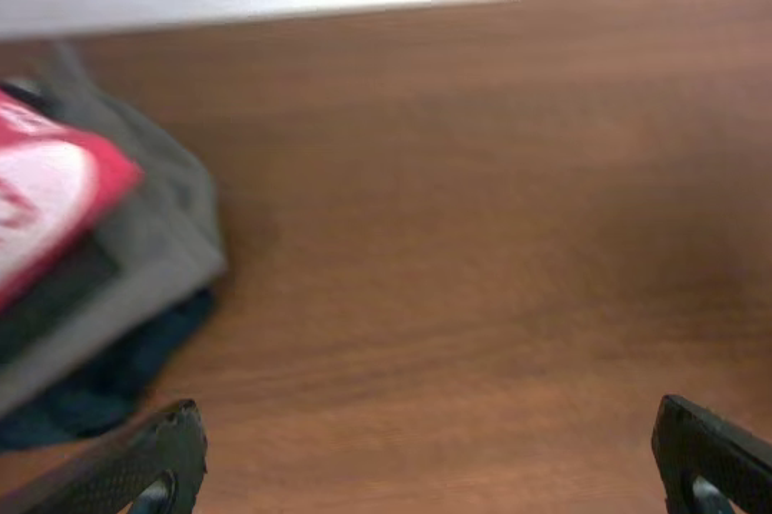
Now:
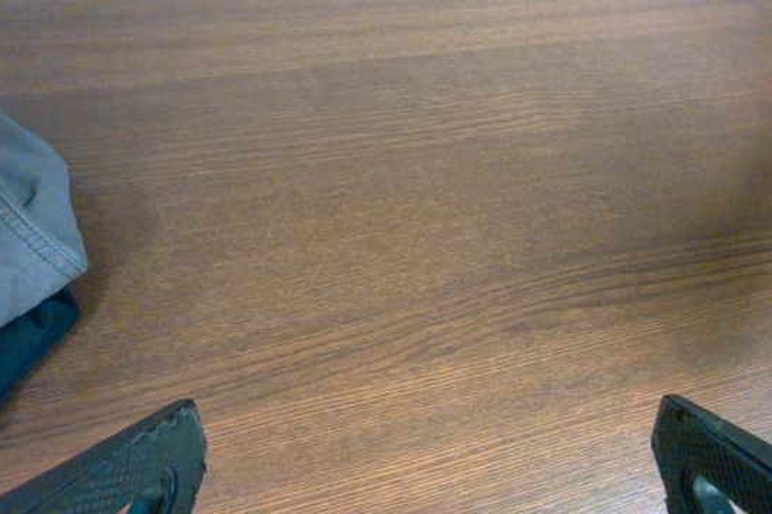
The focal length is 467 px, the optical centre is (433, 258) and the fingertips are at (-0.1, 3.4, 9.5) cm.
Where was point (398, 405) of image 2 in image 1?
[486, 418]
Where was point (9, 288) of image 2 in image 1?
[163, 282]
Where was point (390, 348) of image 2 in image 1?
[480, 363]
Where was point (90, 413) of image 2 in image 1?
[216, 393]
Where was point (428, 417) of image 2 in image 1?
[514, 433]
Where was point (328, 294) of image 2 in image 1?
[421, 306]
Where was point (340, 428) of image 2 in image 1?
[431, 433]
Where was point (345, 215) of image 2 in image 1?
[442, 234]
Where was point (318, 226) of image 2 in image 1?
[417, 243]
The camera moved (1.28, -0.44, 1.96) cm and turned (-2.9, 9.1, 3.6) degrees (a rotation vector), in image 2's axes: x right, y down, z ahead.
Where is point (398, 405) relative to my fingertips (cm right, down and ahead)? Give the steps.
In image 1: (486, 418)
Lens distortion: small
Corrected for the turn = (486, 418) rotated by (2.9, -9.1, -3.6) degrees = (420, 390)
Shift in x = 420 − 398 = 22 px
Pixels from centre = 420 − 433 = -13 px
Depth = (focal length × move right − pixels from centre × move ahead) ÷ shift = (467 × 1.28 − (-13) × 1.96) ÷ 22 = (597.76 − (-25.48)) ÷ 22 = 623.24 ÷ 22 = 28.3 cm
Right of the camera = (x − centre x) × depth ÷ focal length = (398 − 433) × 28.3 ÷ 467 = -2.1 cm
Down from the camera = (y − centre y) × depth ÷ focal length = (405 − 258) × 28.3 ÷ 467 = 8.9 cm
Offset = (right, down, depth) − fingertips = (-2.1, 8.9, 28.3) − (-0.1, 3.4, 9.5) = (-2.0, 5.5, 18.8) cm
Between the fingers? no
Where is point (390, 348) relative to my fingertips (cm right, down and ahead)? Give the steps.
In image 1: (480, 363)
Lens distortion: small
Corrected for the turn = (480, 363) rotated by (2.9, -9.1, -3.6) degrees = (411, 337)
Shift in x = 411 − 390 = 21 px
Pixels from centre = 411 − 433 = -22 px
Depth = (focal length × move right − pixels from centre × move ahead) ÷ shift = (467 × 1.28 − (-22) × 1.96) ÷ 21 = (597.76 − (-43.12)) ÷ 21 = 640.88 ÷ 21 = 30.5 cm
Right of the camera = (x − centre x) × depth ÷ focal length = (390 − 433) × 30.5 ÷ 467 = -2.8 cm
Down from the camera = (y − centre y) × depth ÷ focal length = (348 − 258) × 30.5 ÷ 467 = 5.9 cm
Offset = (right, down, depth) − fingertips = (-2.8, 5.9, 30.5) − (-0.1, 3.4, 9.5) = (-2.7, 2.5, 21.0) cm
Between the fingers? no
